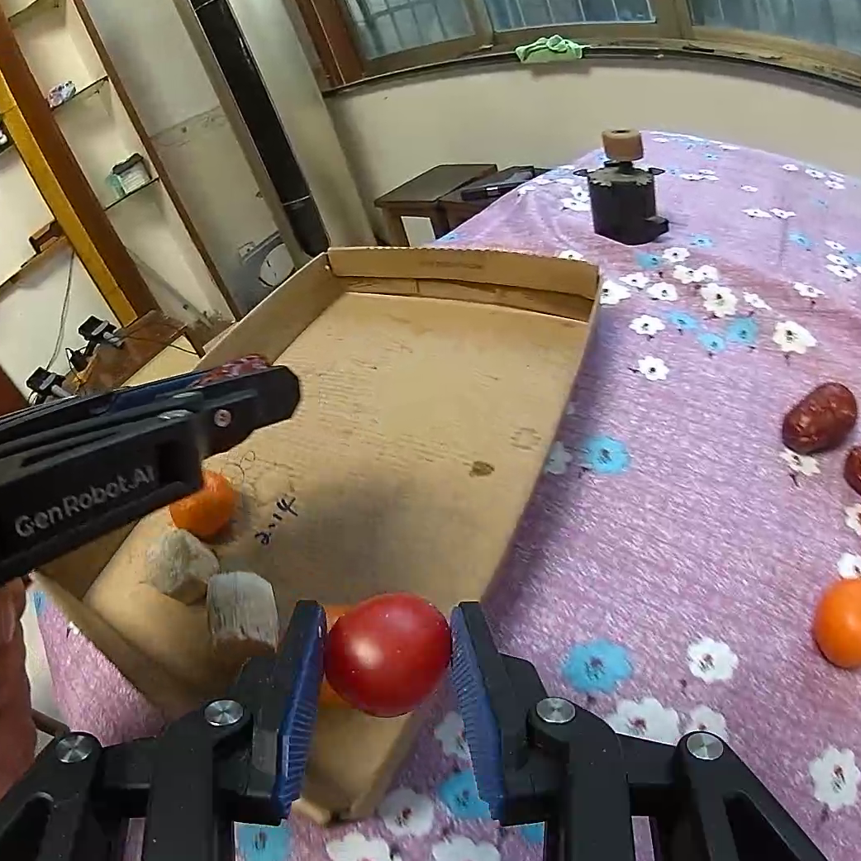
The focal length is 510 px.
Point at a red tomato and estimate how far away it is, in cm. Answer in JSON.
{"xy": [387, 652], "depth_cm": 10.5}
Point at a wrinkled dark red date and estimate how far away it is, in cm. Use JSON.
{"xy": [818, 425], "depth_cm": 16.9}
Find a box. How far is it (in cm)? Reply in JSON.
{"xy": [433, 361], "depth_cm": 29.1}
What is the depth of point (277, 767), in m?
0.070
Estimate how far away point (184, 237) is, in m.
1.714
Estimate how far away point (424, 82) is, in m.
1.324
